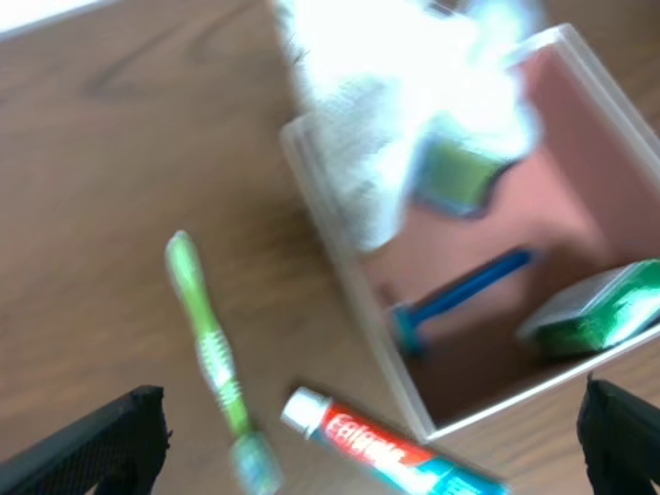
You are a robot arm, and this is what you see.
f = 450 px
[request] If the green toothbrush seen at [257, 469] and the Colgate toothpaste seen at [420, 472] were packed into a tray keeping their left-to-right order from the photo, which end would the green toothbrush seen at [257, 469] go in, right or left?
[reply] left
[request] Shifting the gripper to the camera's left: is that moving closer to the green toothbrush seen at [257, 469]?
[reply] yes
